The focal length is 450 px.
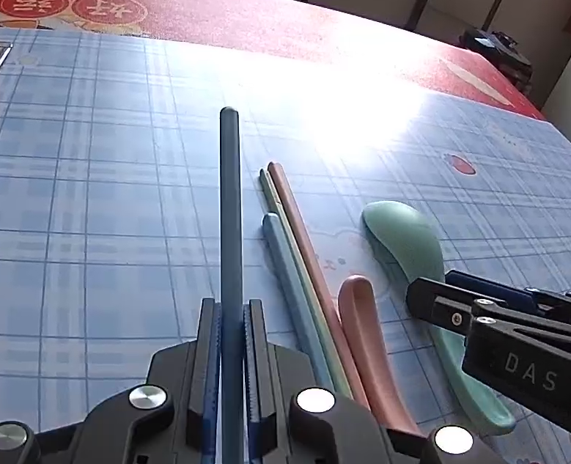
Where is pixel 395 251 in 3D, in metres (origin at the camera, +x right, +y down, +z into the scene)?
(0.057, 0.011, 0.231)

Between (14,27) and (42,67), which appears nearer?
(42,67)

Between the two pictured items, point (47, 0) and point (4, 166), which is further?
point (47, 0)

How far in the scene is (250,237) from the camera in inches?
8.23

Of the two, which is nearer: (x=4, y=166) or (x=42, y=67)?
(x=4, y=166)

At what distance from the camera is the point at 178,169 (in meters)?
0.225

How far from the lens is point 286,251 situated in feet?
0.665

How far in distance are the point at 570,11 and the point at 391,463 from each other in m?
2.119

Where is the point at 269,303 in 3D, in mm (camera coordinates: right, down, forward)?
(-6, 30, 185)

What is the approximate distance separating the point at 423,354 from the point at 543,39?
1.957 meters

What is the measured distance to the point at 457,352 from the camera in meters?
0.190

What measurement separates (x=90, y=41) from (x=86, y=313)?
9.28 inches

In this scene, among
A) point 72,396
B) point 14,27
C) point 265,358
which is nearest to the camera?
point 265,358

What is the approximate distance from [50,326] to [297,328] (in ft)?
0.310

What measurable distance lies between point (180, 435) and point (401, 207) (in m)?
0.198

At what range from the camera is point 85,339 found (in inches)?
5.68

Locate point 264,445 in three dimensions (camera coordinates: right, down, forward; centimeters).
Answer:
(-0.3, 3.7, 7.2)

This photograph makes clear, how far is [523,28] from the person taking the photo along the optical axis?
60.10 inches

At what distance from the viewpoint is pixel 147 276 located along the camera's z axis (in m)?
0.173

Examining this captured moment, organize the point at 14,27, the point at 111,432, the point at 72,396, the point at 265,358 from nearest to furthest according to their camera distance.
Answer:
the point at 111,432
the point at 265,358
the point at 72,396
the point at 14,27

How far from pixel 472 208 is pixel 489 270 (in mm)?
60

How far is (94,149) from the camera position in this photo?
0.214m

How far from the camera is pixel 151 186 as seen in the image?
0.686ft
